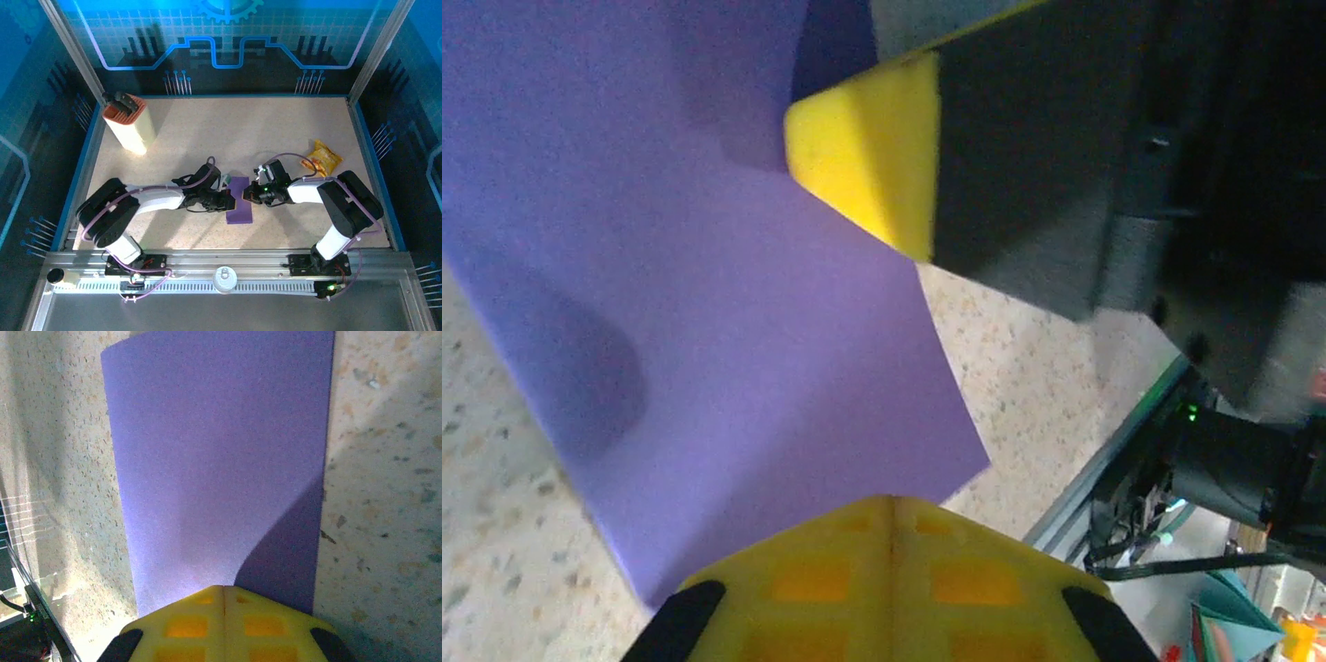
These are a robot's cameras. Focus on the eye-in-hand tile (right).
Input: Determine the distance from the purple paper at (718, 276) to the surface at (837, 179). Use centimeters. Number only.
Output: 3.1
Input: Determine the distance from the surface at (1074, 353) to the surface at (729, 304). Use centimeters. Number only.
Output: 17.4
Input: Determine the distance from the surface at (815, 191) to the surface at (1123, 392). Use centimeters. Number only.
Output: 24.4
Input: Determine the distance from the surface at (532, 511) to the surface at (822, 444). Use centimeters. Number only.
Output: 6.6
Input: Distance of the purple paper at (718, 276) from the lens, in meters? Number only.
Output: 0.109
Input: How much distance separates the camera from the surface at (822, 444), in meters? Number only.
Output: 0.141
